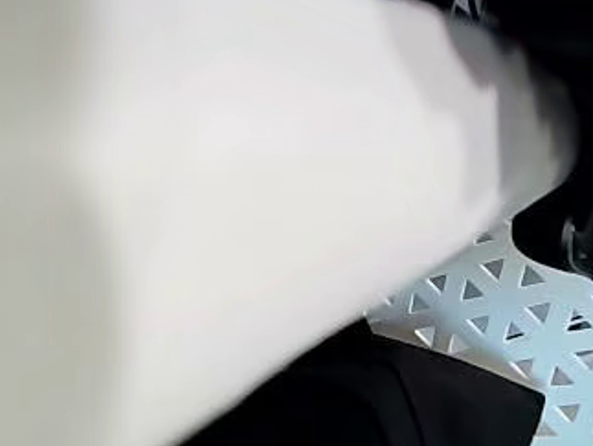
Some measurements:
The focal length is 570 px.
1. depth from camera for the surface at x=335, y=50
6.0 centimeters
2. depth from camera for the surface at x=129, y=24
5.5 centimeters
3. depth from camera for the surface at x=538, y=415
15.6 centimeters
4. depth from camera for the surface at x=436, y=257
7.8 centimeters
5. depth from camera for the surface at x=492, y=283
16.3 centimeters
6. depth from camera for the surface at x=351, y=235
6.7 centimeters
